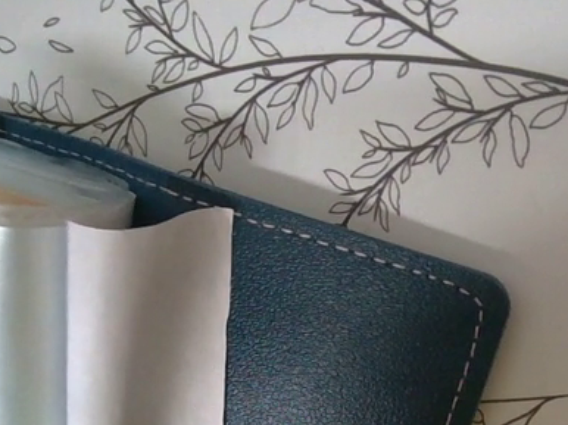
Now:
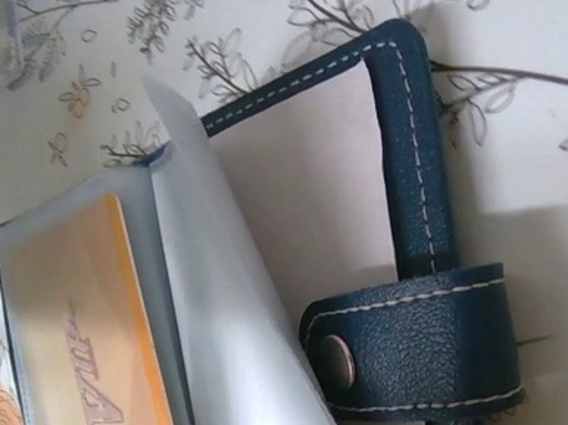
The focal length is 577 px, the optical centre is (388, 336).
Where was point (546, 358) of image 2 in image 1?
out of view
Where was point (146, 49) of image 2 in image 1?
out of view
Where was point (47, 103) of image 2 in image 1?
out of view
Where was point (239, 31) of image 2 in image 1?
out of view
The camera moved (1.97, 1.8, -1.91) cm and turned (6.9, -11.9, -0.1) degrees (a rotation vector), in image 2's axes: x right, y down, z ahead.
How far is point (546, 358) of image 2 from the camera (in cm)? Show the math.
Match in image 1: out of view, so can't triangulate
Depth ≈ 9.4 cm
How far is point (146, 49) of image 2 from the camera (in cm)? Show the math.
Match in image 1: out of view, so can't triangulate
Depth ≈ 13.9 cm
